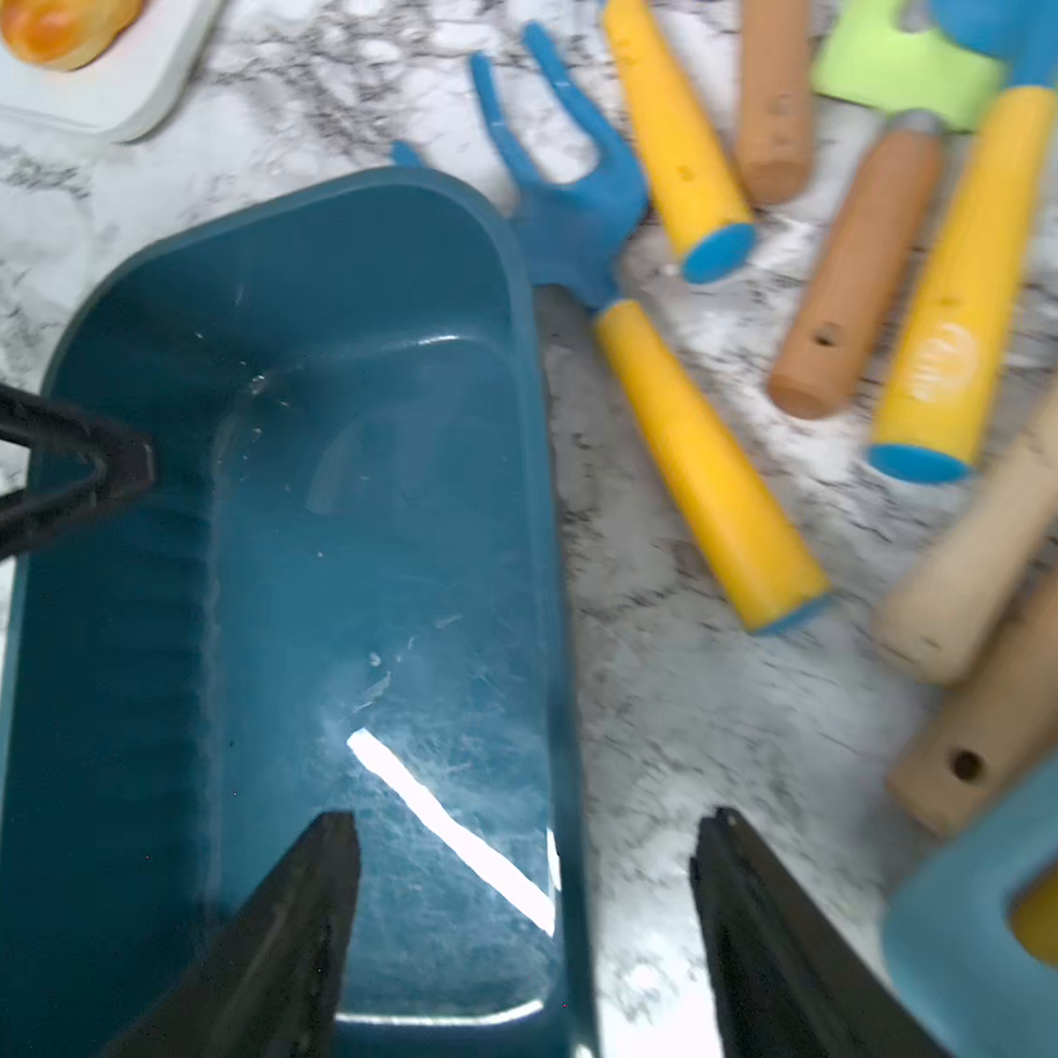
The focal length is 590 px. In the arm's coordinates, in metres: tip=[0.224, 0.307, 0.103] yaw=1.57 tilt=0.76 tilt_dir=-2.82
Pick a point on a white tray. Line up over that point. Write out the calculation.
White tray: pixel (109, 100)
Spot straight below the gripper: (615, 768)
Error right in the image ≈ -0.265 m
Error up in the image ≈ 0.306 m
Image right, in the arm's axes = (cos(yaw), sin(yaw)) = (cos(1.57), sin(1.57)) = (0.001, 1.000)
Image up, in the arm's axes = (-sin(yaw), cos(yaw)) = (-1.000, 0.001)
Move = error right × image right + error up × image up = -0.265 × (0.001, 1.000) + 0.306 × (-1.000, 0.001) = (-0.306, -0.265) m
New position = tip + move = (0.224, 0.307) + (-0.306, -0.265) = (-0.082, 0.042) m
Length of the move = √((-0.306)² + (-0.265)²) = 0.405 m
Lined up already (within 0.02 m)? 0.405 ≥ 0.02, so no
